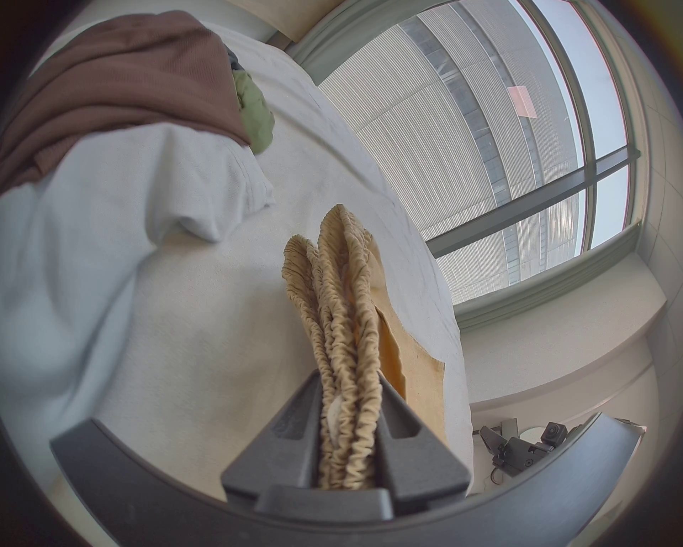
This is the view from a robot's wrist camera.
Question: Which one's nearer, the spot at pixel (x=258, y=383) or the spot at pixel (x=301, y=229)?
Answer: the spot at pixel (x=258, y=383)

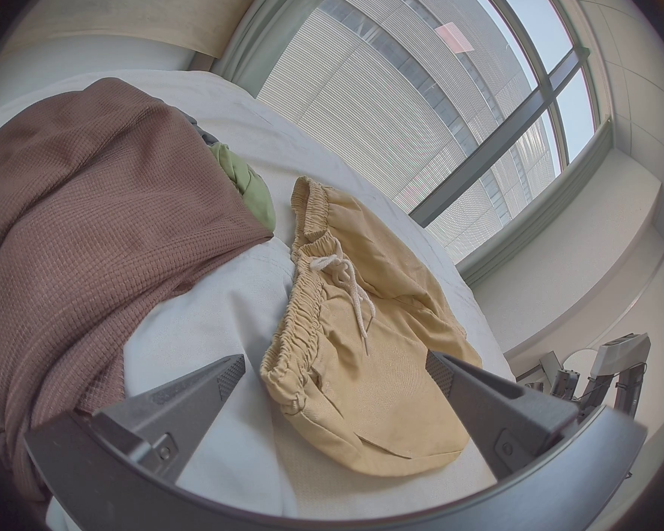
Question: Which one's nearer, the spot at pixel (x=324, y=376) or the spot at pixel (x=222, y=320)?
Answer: the spot at pixel (x=222, y=320)

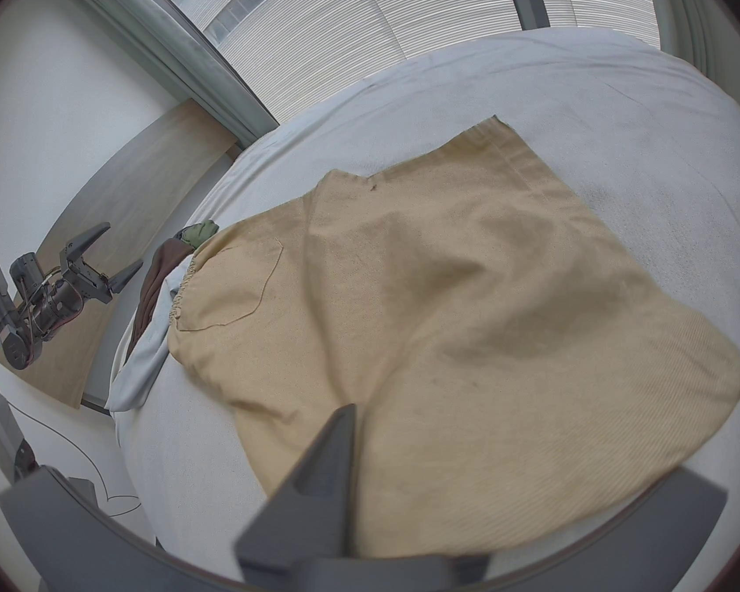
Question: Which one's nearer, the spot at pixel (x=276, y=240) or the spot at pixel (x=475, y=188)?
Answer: the spot at pixel (x=475, y=188)

